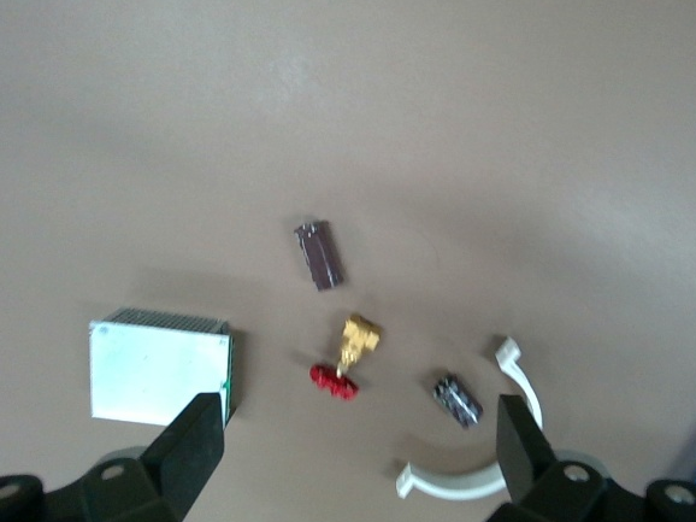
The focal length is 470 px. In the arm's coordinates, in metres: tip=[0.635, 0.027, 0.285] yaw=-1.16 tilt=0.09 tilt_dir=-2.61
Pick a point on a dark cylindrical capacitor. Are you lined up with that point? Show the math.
Dark cylindrical capacitor: at (318, 254)
Spot straight below the gripper: (375, 256)
Gap right in the picture ≈ -0.051 m
Gap up in the picture ≈ 0.007 m
Picture right, in the arm's axes = (cos(yaw), sin(yaw)) = (cos(-1.16), sin(-1.16)) = (0.399, -0.917)
Picture up, in the arm's axes = (-sin(yaw), cos(yaw)) = (0.917, 0.399)
Move = gap right × picture right + gap up × picture up = -0.051 × (0.399, -0.917) + 0.007 × (0.917, 0.399) = (-0.014, 0.050) m
Target = tip + move = (0.635, 0.027) + (-0.014, 0.050) = (0.621, 0.077) m
Distance to move = √((-0.014)² + 0.050²) = 0.052 m
Lined up (within 0.02 m)? 0.052 ≥ 0.02, so no
